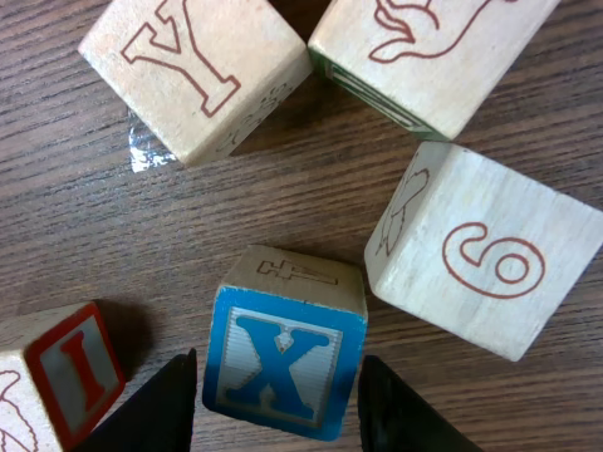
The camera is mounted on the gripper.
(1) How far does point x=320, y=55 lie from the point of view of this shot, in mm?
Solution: 70 mm.
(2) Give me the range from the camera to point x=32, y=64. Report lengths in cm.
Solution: 10.3 cm.
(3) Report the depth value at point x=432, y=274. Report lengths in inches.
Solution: 2.9 in.
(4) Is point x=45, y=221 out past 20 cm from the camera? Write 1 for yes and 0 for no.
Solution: 0
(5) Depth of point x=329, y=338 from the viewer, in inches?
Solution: 3.1 in.
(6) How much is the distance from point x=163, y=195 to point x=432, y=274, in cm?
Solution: 7.1 cm.
